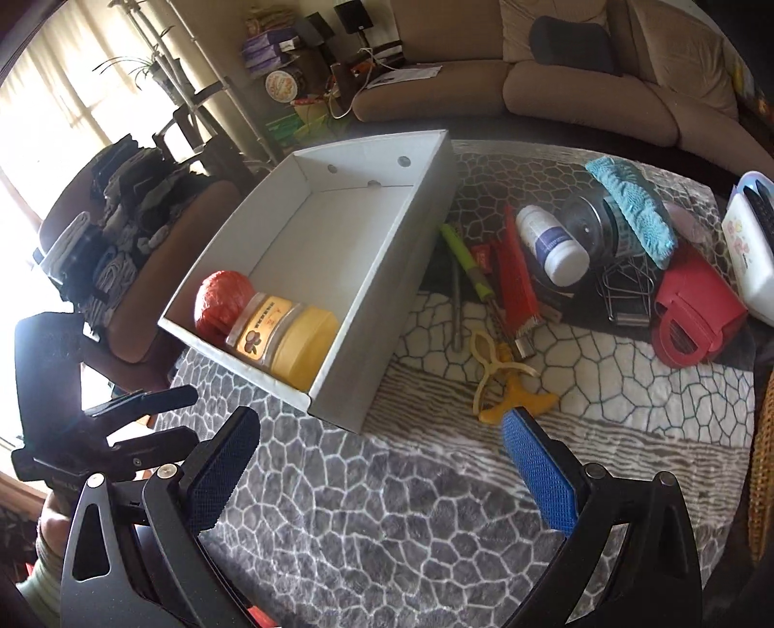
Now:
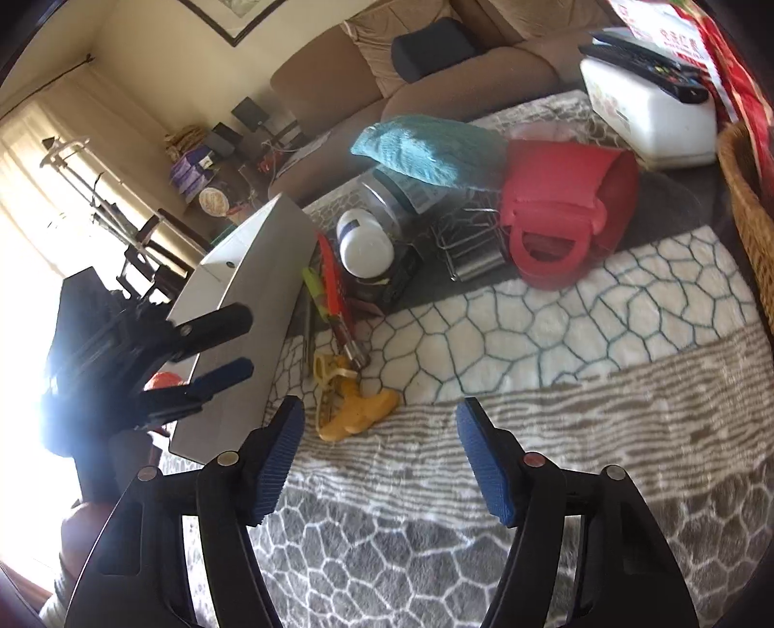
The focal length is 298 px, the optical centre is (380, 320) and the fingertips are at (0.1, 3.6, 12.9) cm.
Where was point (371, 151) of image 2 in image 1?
[614, 189]
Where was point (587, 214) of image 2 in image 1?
[712, 336]
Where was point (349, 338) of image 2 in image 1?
[518, 332]
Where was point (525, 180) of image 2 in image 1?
[685, 280]
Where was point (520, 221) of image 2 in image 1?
[673, 310]
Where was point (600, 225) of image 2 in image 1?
[714, 348]
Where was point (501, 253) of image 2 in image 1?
[649, 320]
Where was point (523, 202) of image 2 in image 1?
[680, 298]
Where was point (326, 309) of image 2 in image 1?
[489, 290]
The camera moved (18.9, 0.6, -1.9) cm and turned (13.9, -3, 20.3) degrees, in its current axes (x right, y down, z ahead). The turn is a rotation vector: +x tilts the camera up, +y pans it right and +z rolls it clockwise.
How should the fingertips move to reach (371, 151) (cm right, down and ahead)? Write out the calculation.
Same point in image 1: (614, 189)
Lens distortion: too large to triangulate
Estimated depth ≈ 23.4 cm
Right of the camera ≈ -0.8 cm
Down from the camera ≈ -15.0 cm
Offset = (right, down, depth) - fingertips = (-0.8, -15.0, 23.4) - (0.1, 3.6, 12.9) = (-0.9, -18.6, 10.5) cm
Between the fingers? no
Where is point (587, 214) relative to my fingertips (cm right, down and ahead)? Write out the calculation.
Same point in image 1: (712, 336)
Lens distortion: too large to triangulate
Estimated depth ≈ 15.9 cm
Right of the camera ≈ 14.3 cm
Down from the camera ≈ -7.3 cm
Offset = (right, down, depth) - fingertips = (14.3, -7.3, 15.9) - (0.1, 3.6, 12.9) = (14.2, -10.9, 3.0) cm
Between the fingers? no
